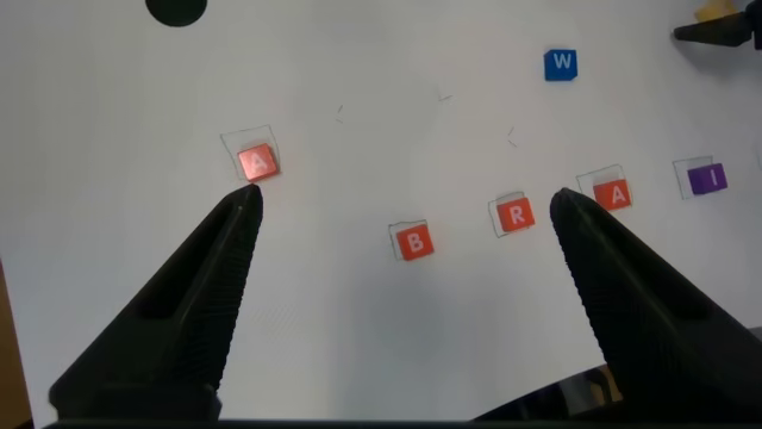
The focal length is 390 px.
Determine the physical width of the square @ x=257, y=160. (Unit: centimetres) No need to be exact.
Approximately 3 cm.
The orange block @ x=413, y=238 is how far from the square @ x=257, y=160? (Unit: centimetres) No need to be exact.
Approximately 17 cm.
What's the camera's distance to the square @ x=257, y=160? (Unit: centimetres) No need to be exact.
Approximately 37 cm.
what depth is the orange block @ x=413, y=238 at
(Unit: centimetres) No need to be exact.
Approximately 38 cm.
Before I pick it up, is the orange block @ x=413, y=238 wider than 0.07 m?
No.
